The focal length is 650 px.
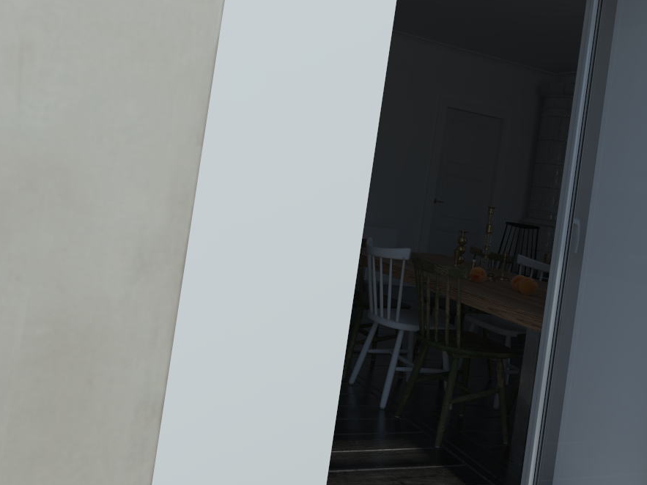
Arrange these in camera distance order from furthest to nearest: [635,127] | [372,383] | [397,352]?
[635,127]
[372,383]
[397,352]

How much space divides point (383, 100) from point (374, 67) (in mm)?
6823

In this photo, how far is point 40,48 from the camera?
859 millimetres

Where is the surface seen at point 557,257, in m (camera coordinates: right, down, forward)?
(0.83, 0.05, 2.30)

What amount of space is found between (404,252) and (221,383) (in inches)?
91.5

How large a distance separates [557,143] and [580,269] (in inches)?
303

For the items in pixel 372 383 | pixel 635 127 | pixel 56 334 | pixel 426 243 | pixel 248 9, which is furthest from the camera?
pixel 635 127

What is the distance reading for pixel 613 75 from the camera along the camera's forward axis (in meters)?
15.2

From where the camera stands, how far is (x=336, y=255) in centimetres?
118

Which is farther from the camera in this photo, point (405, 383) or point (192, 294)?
point (405, 383)

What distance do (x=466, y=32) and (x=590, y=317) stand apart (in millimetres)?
9934

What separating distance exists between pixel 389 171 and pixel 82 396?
7.19 m

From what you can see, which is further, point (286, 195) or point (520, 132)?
point (520, 132)

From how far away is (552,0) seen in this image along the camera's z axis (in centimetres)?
570

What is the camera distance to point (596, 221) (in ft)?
50.0

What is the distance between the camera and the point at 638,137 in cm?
1535

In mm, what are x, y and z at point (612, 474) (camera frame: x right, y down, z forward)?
(6280, 5006, 14556)

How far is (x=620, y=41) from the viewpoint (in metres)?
15.1

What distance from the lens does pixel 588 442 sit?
14594 millimetres

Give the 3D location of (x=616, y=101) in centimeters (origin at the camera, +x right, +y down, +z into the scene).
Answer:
(712, -341, 1527)

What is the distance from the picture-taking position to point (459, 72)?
26.8 ft

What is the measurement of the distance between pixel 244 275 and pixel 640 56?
55.1 feet

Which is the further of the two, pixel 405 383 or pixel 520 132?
pixel 520 132
